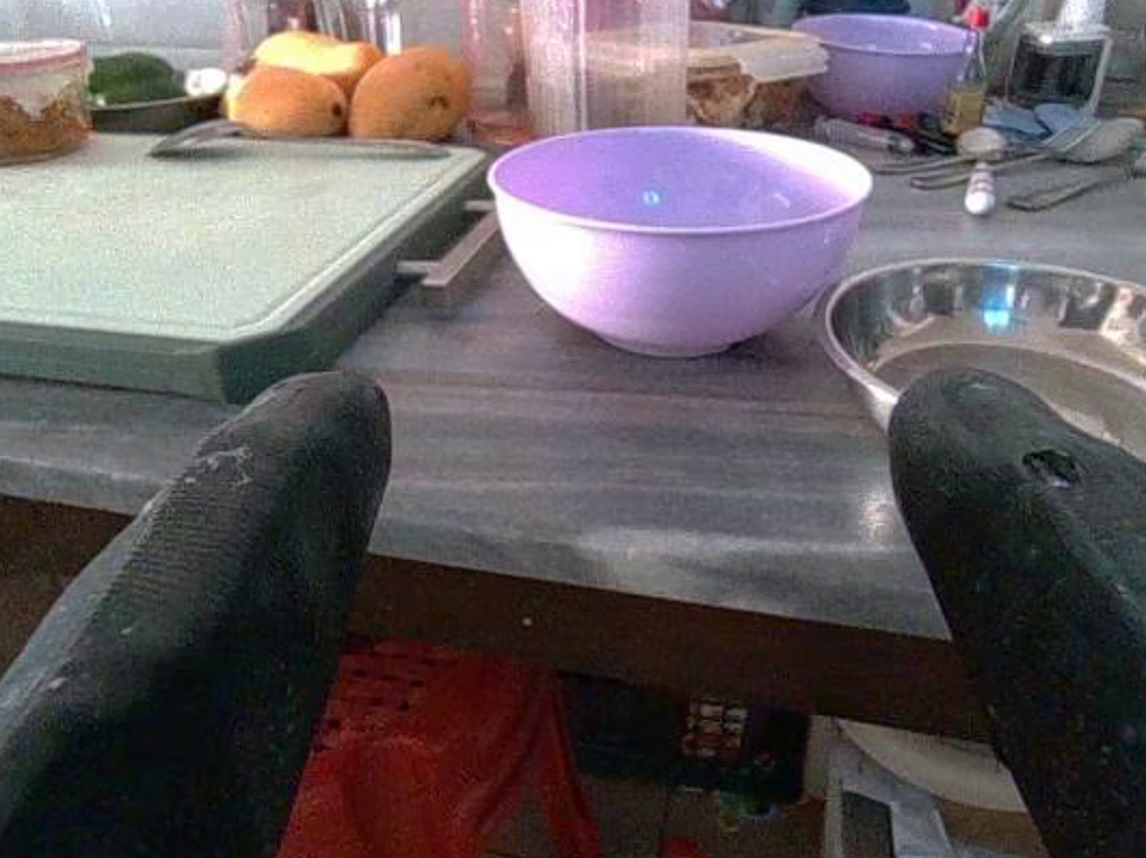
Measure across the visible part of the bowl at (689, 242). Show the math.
Physical span ≈ 11.7 cm
Endpoints: (504, 242), (853, 242)
Span in pixels = 853 - 504 = 349 px
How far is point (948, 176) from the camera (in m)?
0.534
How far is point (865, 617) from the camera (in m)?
0.227
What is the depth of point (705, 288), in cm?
28.2
